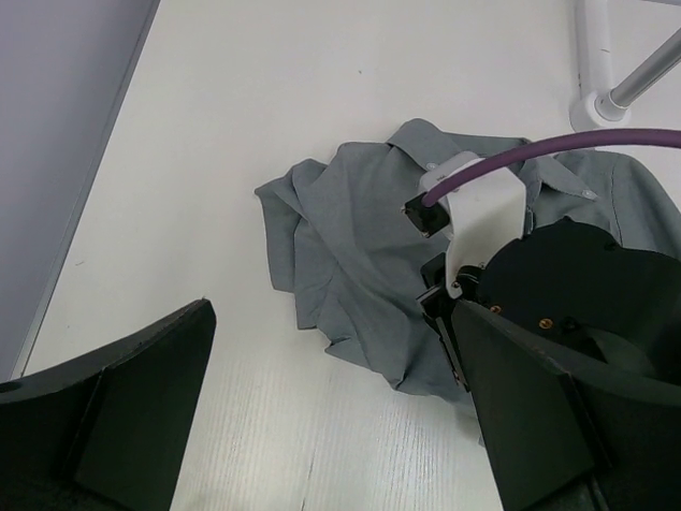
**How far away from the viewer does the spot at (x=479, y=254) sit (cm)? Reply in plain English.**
The spot at (x=479, y=254) has a depth from the camera of 23.8 centimeters.

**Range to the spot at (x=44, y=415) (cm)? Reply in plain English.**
The estimated depth of the spot at (x=44, y=415) from the camera is 6.5 centimeters.

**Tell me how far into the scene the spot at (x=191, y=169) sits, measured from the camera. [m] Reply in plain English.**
In this image, the depth of the spot at (x=191, y=169) is roughly 0.459 meters.

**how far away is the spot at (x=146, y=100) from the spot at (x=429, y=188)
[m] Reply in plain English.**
The direct distance between the spot at (x=429, y=188) and the spot at (x=146, y=100) works out to 0.398 meters.

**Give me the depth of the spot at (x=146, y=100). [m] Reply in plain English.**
In this image, the depth of the spot at (x=146, y=100) is roughly 0.483 meters.

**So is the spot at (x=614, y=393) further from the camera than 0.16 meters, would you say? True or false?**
False.

